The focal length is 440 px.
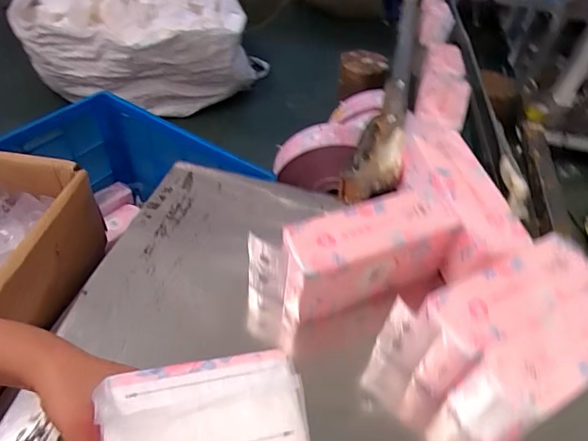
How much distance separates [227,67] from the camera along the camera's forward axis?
7.341ft

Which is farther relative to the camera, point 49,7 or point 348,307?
point 49,7

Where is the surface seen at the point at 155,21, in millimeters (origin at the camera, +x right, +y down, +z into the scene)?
(-744, -1071, 2380)

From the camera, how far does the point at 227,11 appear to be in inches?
93.40

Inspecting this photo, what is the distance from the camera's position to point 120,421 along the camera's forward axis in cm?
27.3

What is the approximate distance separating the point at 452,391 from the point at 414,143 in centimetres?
40.4

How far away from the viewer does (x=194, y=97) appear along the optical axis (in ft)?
7.685

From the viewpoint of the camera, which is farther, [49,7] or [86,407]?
[49,7]

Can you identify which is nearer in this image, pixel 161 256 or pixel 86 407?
pixel 86 407

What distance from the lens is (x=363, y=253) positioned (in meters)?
0.593

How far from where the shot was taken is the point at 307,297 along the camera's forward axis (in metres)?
0.610

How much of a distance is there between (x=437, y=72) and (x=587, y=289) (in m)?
0.618

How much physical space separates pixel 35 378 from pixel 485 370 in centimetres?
44.9

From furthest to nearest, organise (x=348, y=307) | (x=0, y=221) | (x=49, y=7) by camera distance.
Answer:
(x=49, y=7) → (x=0, y=221) → (x=348, y=307)

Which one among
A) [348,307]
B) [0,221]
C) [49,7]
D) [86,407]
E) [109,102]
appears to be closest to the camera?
[86,407]

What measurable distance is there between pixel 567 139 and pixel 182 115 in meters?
2.027

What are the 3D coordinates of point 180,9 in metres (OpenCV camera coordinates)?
(-0.600, -1.114, 2.337)

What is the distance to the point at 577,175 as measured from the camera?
2.274m

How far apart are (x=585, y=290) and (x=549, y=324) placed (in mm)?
95

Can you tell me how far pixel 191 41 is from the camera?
2.180 m

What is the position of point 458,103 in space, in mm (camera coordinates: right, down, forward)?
(330, -235, 873)

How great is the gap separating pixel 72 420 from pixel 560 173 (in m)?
2.576

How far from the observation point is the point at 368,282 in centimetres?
65.2
